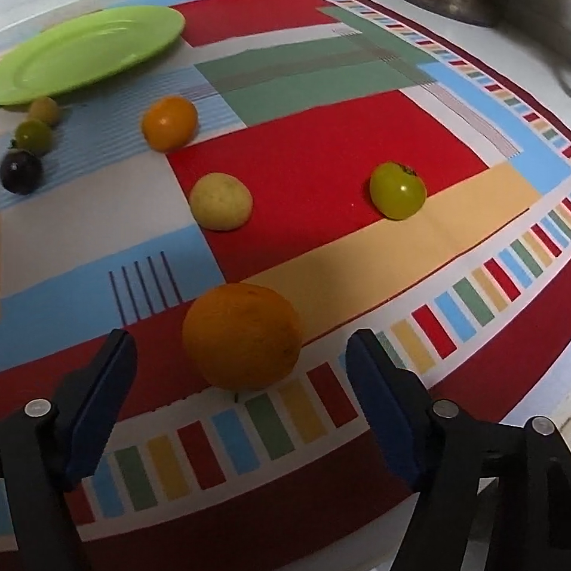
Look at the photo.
Input: The green plate at (98, 45) is the target. Which way does the pale yellow fruit at (221, 202) have to move in the image to reach it, right or left?
Output: left
Input: With the green plate at (98, 45) as the goal, is the required motion of the green tomato-like fruit at (396, 191) to the left or to the right in the image?
Output: left
Input: If the fingers spread to 1.6 cm, is the pale yellow fruit at (221, 202) narrow enough for them? Reply YES or NO.
Output: NO
Input: Relative to the photo, should the green plate at (98, 45) be pushed down or up so it arrives at the pale yellow fruit at (221, 202)?
Output: down
Input: With the camera as the reference point, is the green plate at (98, 45) closer or farther than the pale yellow fruit at (221, 202)?
Output: farther
Input: Is the green plate at (98, 45) farther from or closer to the camera than the green tomato-like fruit at (396, 191)? State which.
Output: farther
Input: On the screen, to get to the green tomato-like fruit at (396, 191), which vertical direction does the green plate at (98, 45) need to take?
Output: down
